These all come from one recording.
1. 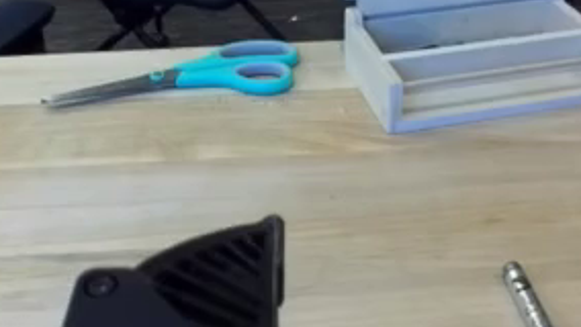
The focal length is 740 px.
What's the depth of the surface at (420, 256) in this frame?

The camera is 43.1 centimeters from the surface at (420, 256).

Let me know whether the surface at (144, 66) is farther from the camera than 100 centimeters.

No

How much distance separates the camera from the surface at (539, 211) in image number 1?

That's 46.1 centimeters.

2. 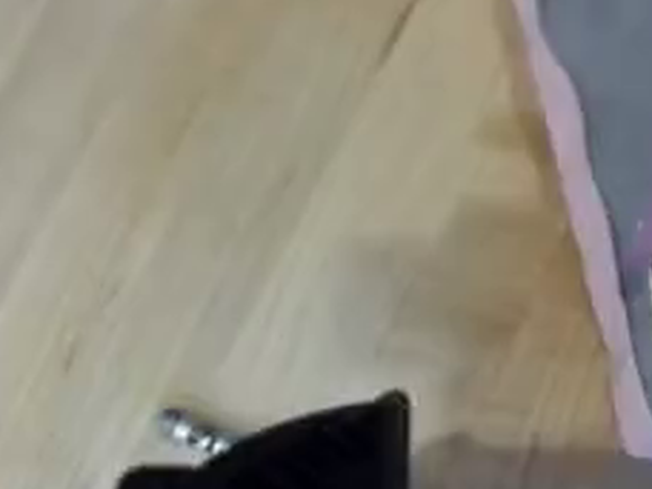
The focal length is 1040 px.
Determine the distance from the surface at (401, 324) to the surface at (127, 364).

My estimate is 10.3 centimeters.

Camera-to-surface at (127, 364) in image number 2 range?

Somewhere near 39.0 centimeters.

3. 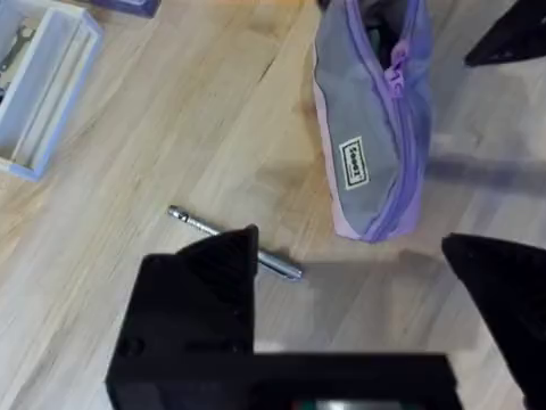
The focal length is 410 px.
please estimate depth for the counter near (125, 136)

Roughly 42.9 centimeters.

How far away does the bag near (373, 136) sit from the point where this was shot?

It's roughly 31.1 centimeters from the lens.

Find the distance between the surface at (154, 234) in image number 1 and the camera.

The camera is 45.1 centimeters from the surface at (154, 234) in image number 1.

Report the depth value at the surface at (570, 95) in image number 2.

Somewhere near 34.4 centimeters.

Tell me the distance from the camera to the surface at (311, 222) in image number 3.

Approximately 38.3 centimeters.

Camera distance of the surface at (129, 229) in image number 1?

Roughly 45.5 centimeters.

